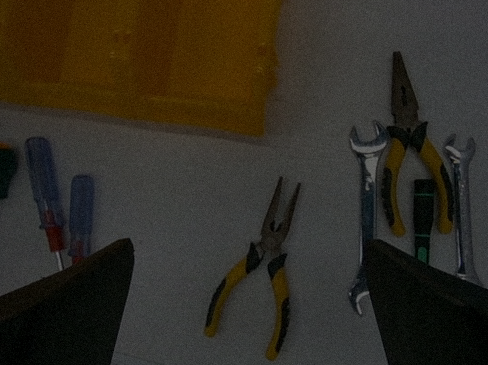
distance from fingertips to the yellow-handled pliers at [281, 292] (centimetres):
20.7
